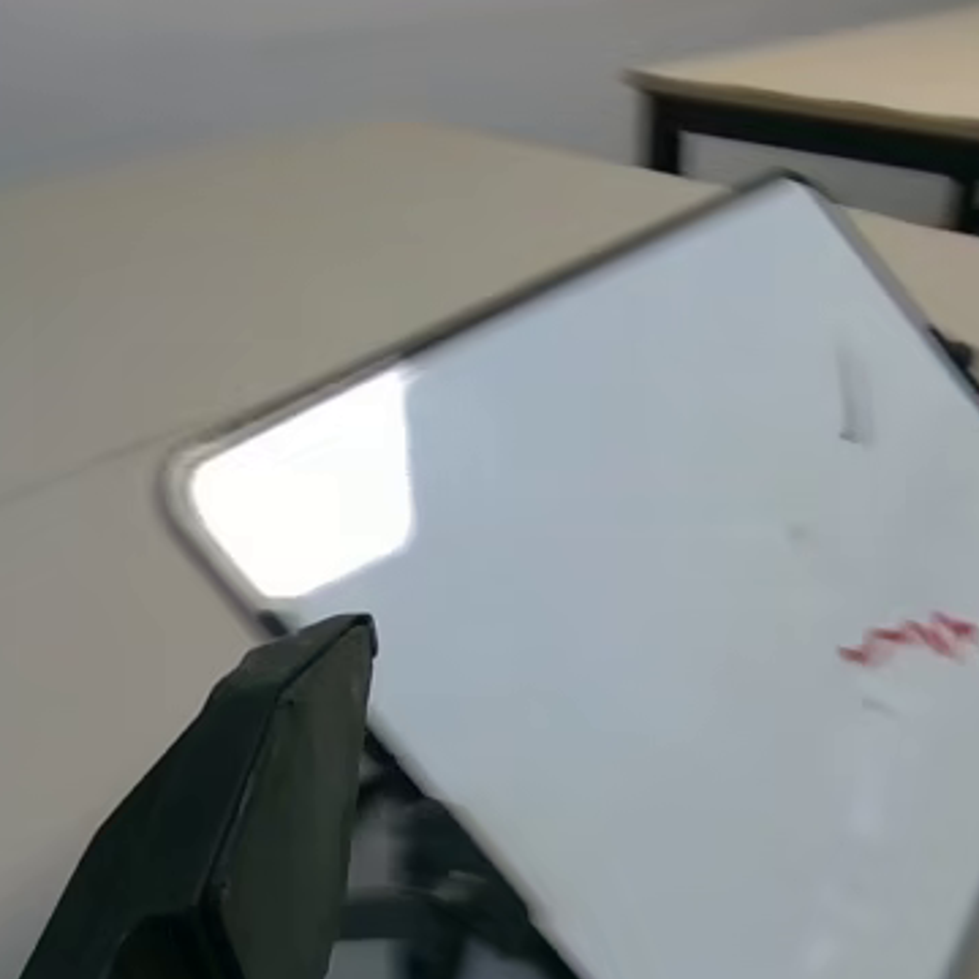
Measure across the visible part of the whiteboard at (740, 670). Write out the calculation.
True size ~ 19.9 cm
Opposite edges: (476, 323), (959, 956)
Size in pixels = sqrt((959 - 476)**2 + (956 - 323)**2) = 796 px
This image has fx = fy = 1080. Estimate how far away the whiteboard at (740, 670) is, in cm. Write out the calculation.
Depth = focal length * true size / size in pixels = 1080 * 19.9 / 796 = 27.0 cm
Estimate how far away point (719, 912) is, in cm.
23.0
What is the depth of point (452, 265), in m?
0.713
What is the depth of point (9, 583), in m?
0.393
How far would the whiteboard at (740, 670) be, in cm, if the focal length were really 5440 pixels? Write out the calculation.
Depth = focal length * true size / size in pixels = 5440 * 19.9 / 796 = 136.0 cm
